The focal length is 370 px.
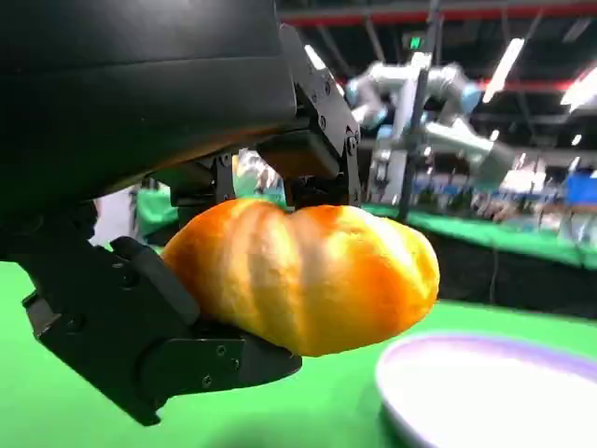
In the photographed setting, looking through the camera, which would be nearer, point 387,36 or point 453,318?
point 453,318

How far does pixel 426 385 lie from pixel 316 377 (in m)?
0.075

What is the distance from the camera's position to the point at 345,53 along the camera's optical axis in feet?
17.528

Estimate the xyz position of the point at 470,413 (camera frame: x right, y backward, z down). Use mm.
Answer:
(101, -220, 115)

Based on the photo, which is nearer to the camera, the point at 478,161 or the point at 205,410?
the point at 205,410

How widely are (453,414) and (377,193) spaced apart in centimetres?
150.9

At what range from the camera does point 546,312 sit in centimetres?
82.7

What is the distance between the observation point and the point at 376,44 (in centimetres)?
507.1

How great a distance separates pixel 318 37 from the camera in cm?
512.0

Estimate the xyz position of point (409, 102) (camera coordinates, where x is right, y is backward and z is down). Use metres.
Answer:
(0.496, -1.725, -0.582)

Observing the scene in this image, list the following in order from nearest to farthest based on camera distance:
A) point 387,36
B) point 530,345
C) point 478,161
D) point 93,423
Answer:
point 93,423, point 530,345, point 478,161, point 387,36

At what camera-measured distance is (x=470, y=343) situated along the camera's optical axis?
0.994ft

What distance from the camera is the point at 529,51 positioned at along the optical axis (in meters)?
4.657

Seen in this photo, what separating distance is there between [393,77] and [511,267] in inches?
47.80

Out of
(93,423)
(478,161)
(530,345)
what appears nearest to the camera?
(93,423)

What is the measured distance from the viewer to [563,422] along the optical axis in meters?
0.222

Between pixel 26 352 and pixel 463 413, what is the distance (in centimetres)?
29.1

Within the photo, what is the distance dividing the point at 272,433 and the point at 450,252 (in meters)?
0.821

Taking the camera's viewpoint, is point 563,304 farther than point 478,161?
No

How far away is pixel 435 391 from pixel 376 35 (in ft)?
18.170

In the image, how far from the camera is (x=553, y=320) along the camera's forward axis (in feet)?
1.590

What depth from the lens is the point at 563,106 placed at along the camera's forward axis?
5.267m

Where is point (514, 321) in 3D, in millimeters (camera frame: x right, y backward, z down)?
(269, -466, 123)
